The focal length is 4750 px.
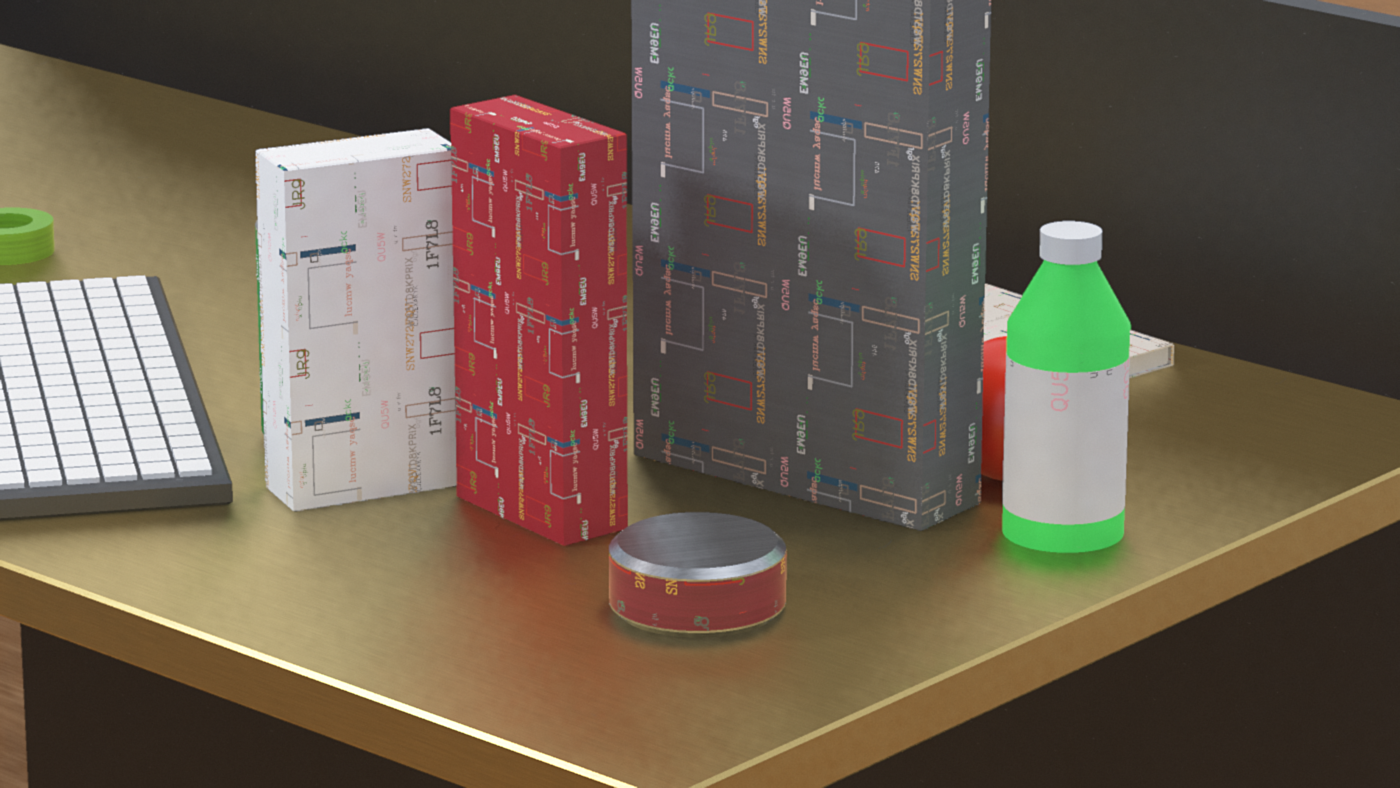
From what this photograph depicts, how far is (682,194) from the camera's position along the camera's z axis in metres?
2.428

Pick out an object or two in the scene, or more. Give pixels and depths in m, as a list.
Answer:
- bottle [1066,401]: 2.333 m
- can [697,574]: 2.237 m

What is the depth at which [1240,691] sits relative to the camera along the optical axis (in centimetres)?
281.5

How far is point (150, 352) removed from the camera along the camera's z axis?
260.4 cm

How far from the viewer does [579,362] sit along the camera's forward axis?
2.341 metres

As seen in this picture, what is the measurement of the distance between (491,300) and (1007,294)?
0.446 metres

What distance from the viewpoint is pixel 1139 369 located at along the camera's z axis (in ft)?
8.606

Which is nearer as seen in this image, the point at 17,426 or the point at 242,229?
the point at 17,426

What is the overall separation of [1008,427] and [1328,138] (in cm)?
40.7

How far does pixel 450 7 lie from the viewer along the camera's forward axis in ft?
10.240

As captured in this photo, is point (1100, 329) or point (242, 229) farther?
point (242, 229)

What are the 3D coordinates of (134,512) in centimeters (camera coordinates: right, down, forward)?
(-28.7, 6.0, 241.2)

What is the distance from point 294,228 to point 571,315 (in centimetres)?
15.0

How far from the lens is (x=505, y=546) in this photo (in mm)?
2366

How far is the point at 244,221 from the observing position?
2900mm

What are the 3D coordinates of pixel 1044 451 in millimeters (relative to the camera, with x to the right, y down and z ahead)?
(170, 28, 2344)

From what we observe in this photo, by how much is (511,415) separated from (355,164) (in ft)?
0.484

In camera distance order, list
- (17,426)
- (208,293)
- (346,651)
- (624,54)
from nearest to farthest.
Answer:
1. (346,651)
2. (17,426)
3. (208,293)
4. (624,54)
